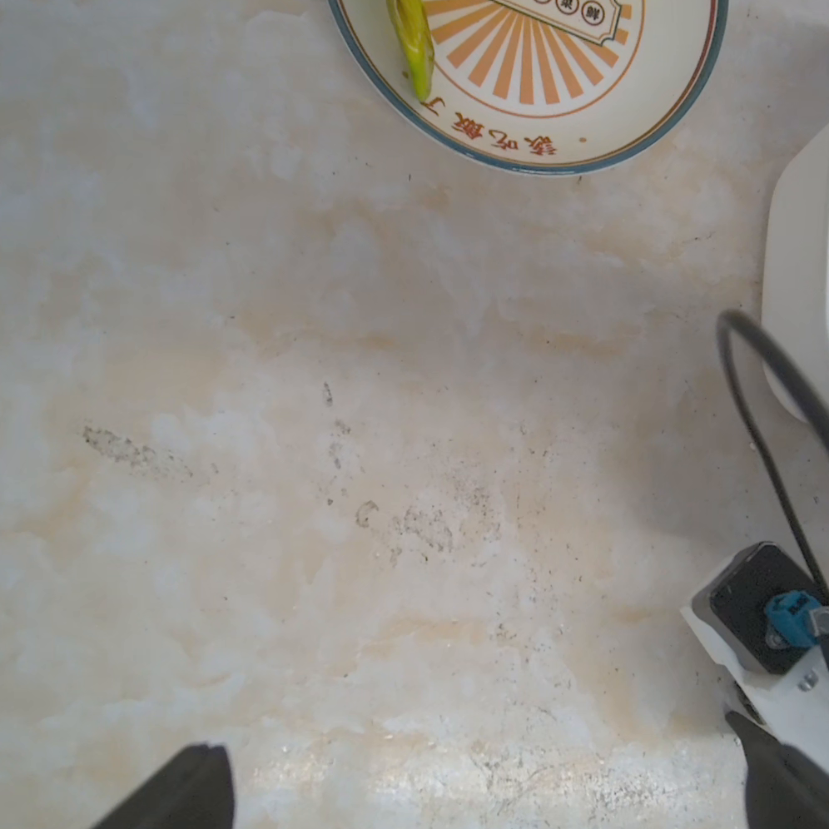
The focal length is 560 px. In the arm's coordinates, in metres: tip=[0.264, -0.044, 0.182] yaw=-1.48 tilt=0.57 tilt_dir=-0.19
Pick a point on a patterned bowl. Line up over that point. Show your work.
Patterned bowl: at (578, 14)
Where the gripper would land: (401, 574)
Gap right in the image ≈ 0.087 m
Gap up in the image ≈ 0.262 m
Image right, in the arm's axes = (cos(yaw), sin(yaw)) = (cos(-1.48), sin(-1.48)) = (0.091, -0.996)
Image up, in the arm's axes = (-sin(yaw), cos(yaw)) = (0.996, 0.091)
Move = gap right × image right + gap up × image up = 0.087 × (0.091, -0.996) + 0.262 × (0.996, 0.091) = (0.269, -0.063) m
Goal = tip + move = (0.264, -0.044) + (0.269, -0.063) = (0.533, -0.107) m
Distance to move = √(0.269² + (-0.063)²) = 0.276 m
Already lined up (within 0.02 m)? 0.276 ≥ 0.02, so no
